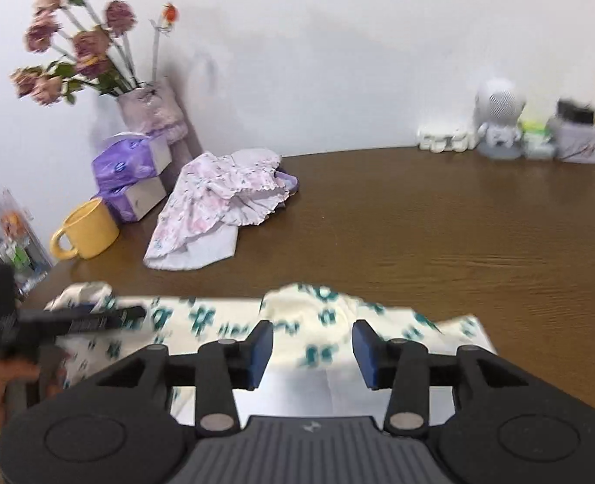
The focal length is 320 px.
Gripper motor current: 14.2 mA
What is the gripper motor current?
14.2 mA
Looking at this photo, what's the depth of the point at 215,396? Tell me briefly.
It's roughly 2.6 inches from the lens.
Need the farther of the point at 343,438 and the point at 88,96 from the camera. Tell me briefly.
It's the point at 88,96.
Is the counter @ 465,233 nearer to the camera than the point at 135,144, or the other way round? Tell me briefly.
The counter @ 465,233 is closest.
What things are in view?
A vase of flowers, purple and white boxes, a yellow mug, a pink floral cloth, a white cloth with a green pattern, some small items at the back, and black grippers.
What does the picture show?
A black gripper reaches over a brown wooden table with a green-patterned white cloth, a pink floral cloth, a yellow mug and a vase of flowers near a white wall.
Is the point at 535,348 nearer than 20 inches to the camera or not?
yes
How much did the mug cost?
I can't tell the mug's price from a photo.
